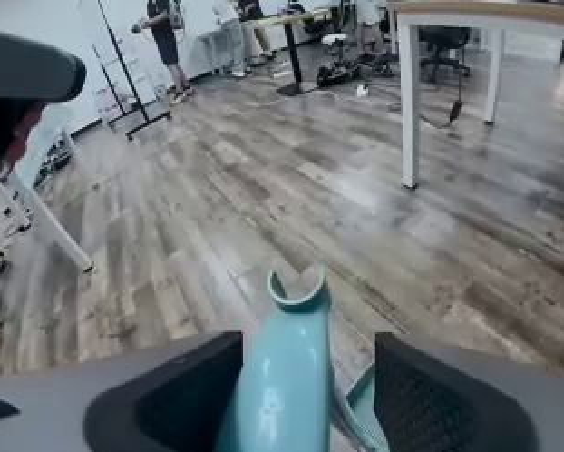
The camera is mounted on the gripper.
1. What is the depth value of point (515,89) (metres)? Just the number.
1.677
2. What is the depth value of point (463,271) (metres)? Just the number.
0.798
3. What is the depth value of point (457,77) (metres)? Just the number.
2.108
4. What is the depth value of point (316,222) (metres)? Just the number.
1.166
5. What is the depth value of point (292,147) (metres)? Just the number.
1.715
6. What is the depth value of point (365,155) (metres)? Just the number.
1.449
